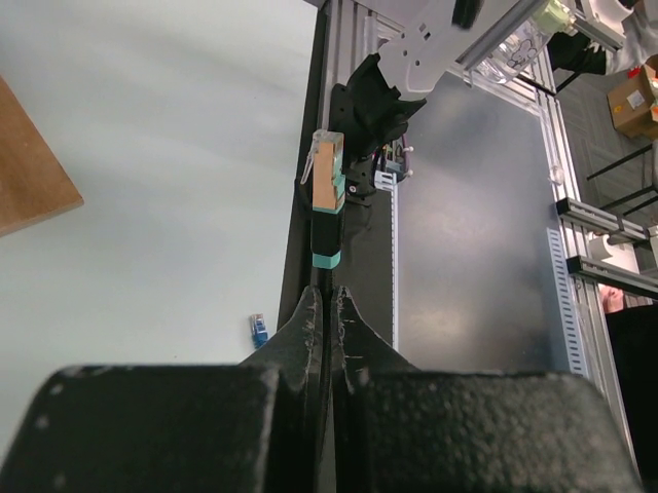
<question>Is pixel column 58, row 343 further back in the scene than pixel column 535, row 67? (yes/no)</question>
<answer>No</answer>
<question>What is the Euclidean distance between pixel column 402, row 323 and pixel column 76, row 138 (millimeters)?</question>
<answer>distance from pixel column 402, row 323 to pixel column 76, row 138 is roughly 433 millimeters</answer>
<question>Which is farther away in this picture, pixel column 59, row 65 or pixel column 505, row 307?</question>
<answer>From the camera's viewpoint, the farther of pixel column 59, row 65 and pixel column 505, row 307 is pixel column 505, row 307.</answer>
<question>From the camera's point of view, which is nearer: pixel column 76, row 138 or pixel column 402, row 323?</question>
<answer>Looking at pixel column 76, row 138 and pixel column 402, row 323, what sits nearer the lens is pixel column 76, row 138.</answer>
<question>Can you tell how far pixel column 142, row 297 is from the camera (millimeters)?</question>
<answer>Pixel column 142, row 297 has a depth from the camera of 398 millimeters.</answer>
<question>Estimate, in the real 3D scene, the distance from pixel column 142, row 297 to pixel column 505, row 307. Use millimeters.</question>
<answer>The 3D distance between pixel column 142, row 297 and pixel column 505, row 307 comes to 510 millimeters.</answer>
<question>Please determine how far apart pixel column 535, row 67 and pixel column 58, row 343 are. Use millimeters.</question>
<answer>Taking depth into account, pixel column 535, row 67 and pixel column 58, row 343 are 1063 millimeters apart.</answer>
